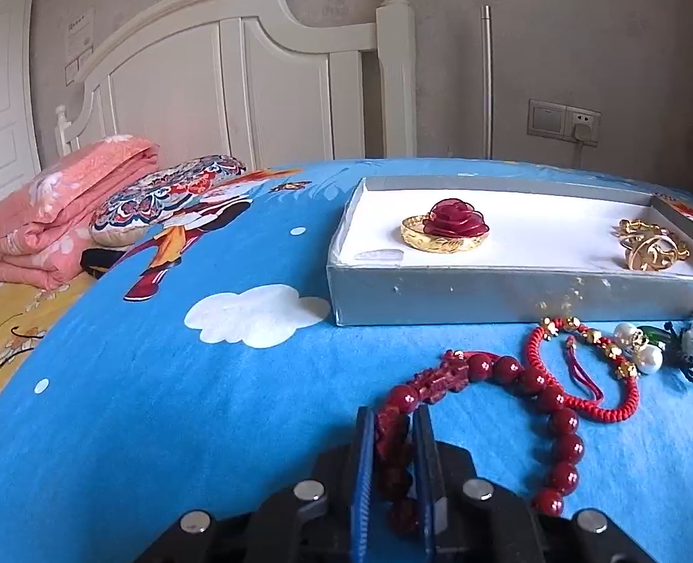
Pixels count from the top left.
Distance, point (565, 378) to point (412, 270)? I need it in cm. 8.2
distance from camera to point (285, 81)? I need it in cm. 84.3
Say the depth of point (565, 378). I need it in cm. 13.4
